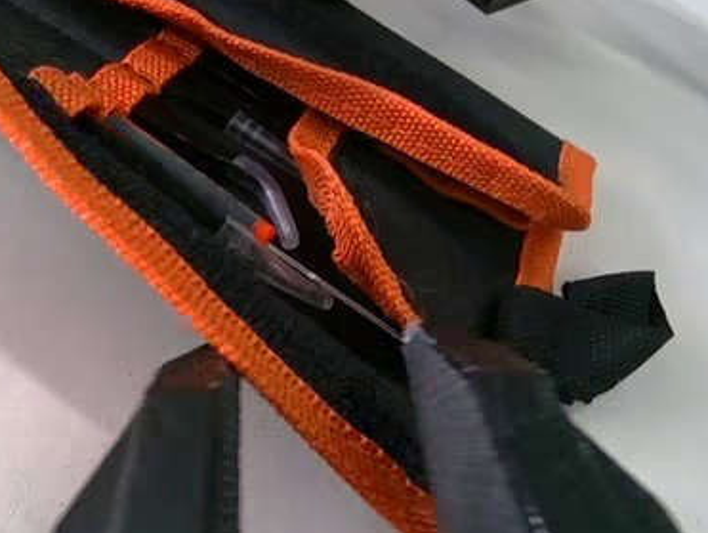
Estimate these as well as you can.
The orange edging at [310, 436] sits 0.10 m from the camera.
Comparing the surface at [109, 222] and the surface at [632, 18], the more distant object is the surface at [632, 18].
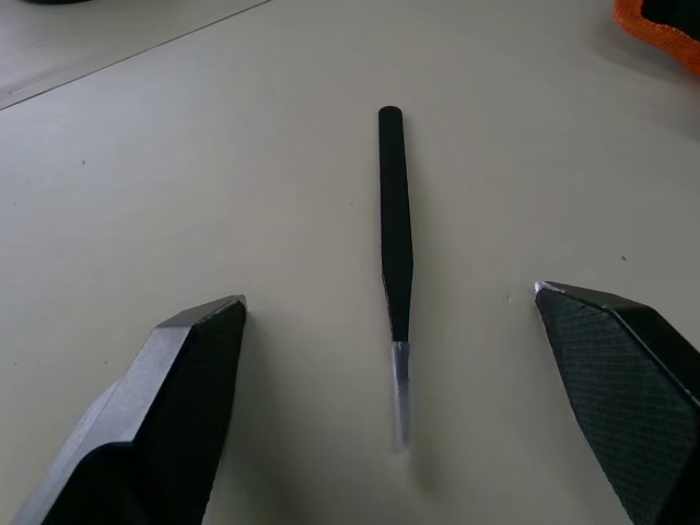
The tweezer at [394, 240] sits 0.11 m from the camera.
